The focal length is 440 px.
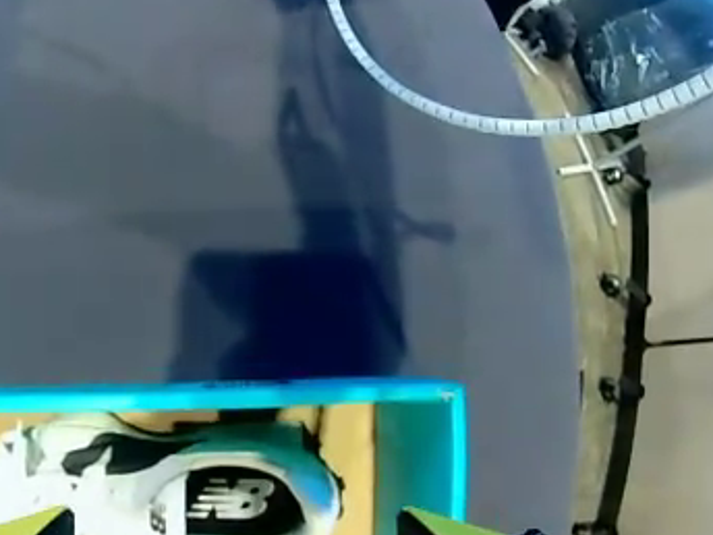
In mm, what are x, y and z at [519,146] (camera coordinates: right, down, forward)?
(188, -140, 461)

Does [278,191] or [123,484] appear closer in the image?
[123,484]

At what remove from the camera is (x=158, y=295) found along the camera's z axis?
322 mm

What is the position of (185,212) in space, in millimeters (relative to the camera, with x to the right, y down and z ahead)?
(-139, -49, 345)

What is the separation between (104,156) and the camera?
1.109 feet

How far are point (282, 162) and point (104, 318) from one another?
0.202m

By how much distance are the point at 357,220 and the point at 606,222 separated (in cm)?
153.1

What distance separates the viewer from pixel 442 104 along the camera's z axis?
444mm

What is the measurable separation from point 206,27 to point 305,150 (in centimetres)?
18.3

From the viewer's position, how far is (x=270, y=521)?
0.258m

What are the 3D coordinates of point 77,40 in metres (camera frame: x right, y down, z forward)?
(-0.273, -0.266, 0.361)

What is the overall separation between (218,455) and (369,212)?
242mm

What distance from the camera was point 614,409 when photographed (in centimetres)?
136.3

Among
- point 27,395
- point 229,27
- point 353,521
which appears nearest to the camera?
point 27,395

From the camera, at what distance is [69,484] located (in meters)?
0.202

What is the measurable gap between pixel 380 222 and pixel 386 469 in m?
0.206

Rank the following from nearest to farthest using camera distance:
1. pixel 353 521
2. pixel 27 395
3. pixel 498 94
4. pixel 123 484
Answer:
1. pixel 27 395
2. pixel 123 484
3. pixel 353 521
4. pixel 498 94

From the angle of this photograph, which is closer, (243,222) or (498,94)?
(243,222)

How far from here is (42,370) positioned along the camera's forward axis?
281 mm

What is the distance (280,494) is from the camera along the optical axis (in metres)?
0.269

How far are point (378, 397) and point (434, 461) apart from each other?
0.214ft

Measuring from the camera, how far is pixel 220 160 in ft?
1.194

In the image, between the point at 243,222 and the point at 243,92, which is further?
the point at 243,92
